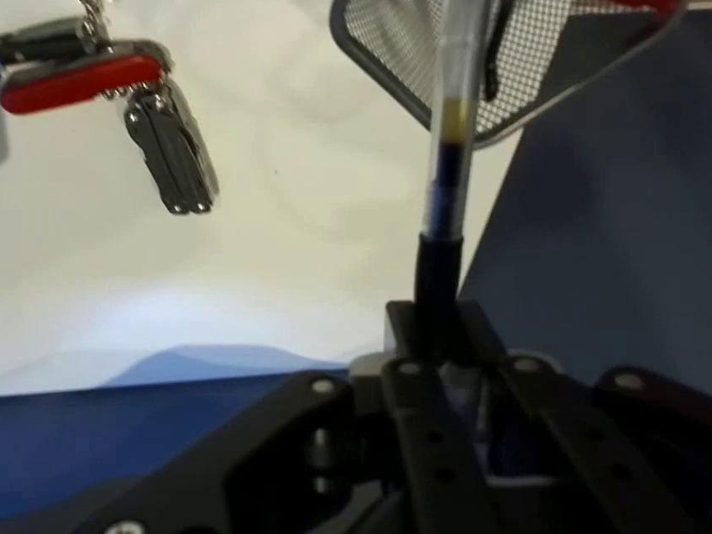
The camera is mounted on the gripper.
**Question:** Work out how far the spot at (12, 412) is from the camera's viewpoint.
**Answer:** The spot at (12, 412) sits about 56.8 centimeters away.

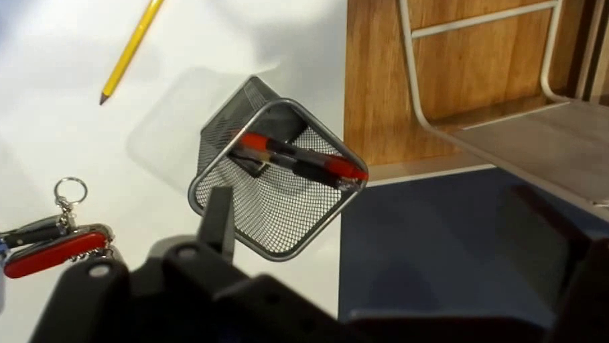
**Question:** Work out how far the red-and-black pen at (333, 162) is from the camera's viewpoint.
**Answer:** The red-and-black pen at (333, 162) sits about 33.9 centimeters away.

